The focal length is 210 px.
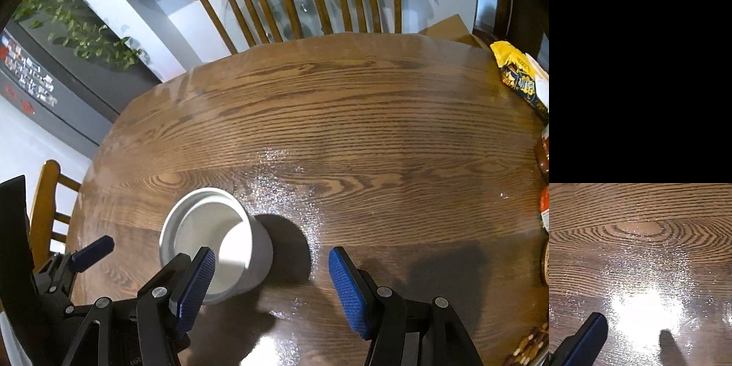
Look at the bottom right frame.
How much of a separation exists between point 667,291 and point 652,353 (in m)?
0.050

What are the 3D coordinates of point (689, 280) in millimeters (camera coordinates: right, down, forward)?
(38, 5, 158)

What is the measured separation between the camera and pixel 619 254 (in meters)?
0.188

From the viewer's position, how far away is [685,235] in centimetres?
17.1

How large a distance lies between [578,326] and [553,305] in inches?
1.60

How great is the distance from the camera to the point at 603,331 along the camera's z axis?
0.368 feet

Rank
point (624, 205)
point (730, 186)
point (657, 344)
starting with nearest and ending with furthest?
point (657, 344)
point (730, 186)
point (624, 205)

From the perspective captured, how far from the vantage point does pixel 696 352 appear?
0.140 metres

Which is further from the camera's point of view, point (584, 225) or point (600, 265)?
point (584, 225)

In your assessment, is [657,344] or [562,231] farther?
[562,231]

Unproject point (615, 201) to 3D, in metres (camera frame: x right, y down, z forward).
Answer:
(-0.029, -0.076, 0.211)

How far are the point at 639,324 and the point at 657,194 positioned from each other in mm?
125

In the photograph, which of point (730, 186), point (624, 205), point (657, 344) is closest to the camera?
point (657, 344)

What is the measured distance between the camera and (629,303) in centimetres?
17.0

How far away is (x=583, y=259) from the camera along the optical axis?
20.1cm

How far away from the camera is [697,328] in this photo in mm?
145

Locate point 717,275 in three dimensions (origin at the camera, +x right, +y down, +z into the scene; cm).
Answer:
(5.9, 0.1, 15.1)

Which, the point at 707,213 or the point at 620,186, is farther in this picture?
the point at 620,186

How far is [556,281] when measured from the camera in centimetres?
20.5

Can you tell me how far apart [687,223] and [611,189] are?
0.335 feet

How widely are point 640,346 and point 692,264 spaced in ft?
0.254

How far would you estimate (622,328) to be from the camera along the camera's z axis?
0.542ft

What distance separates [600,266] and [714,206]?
4.63 inches
